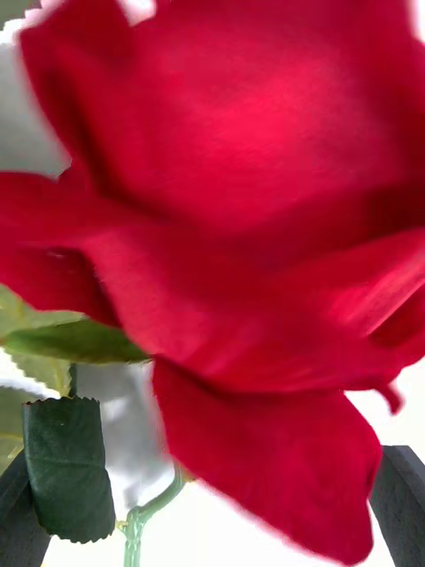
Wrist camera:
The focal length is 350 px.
> Is pixel (26,91) less than 7.9 inches from the camera? Answer yes or no.
Yes
> Camera distance of pixel (280,552)? Report lengths in inches.
5.0 inches
> Report the depth value at pixel (303,71). Report lengths in inches.
3.4 inches
> Tell me the distance from the viewpoint to pixel (320,91). Report lengths in inches.
3.5 inches
> Tell me the distance from the viewpoint to pixel (343,9). Report lengths in inches.
3.3 inches
